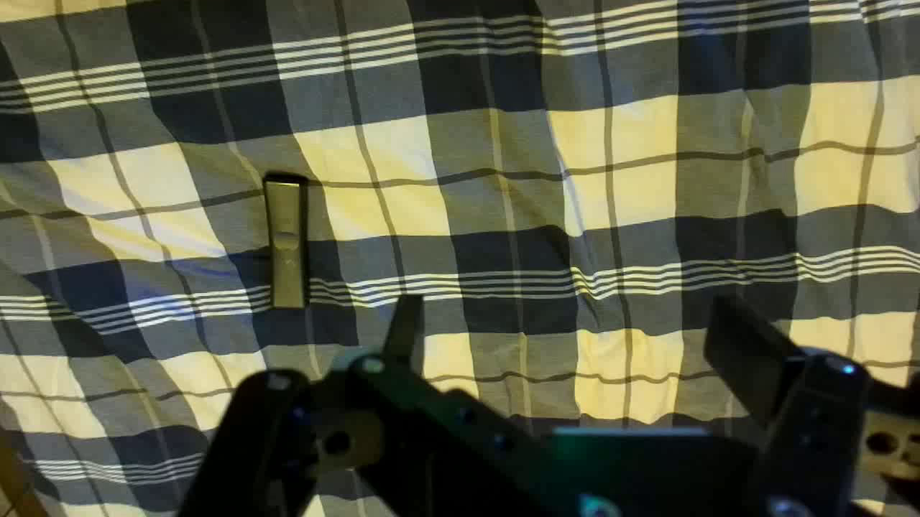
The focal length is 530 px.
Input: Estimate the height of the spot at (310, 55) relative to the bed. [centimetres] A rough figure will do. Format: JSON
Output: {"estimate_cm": 0}
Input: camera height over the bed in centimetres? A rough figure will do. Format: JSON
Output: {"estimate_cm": 61}
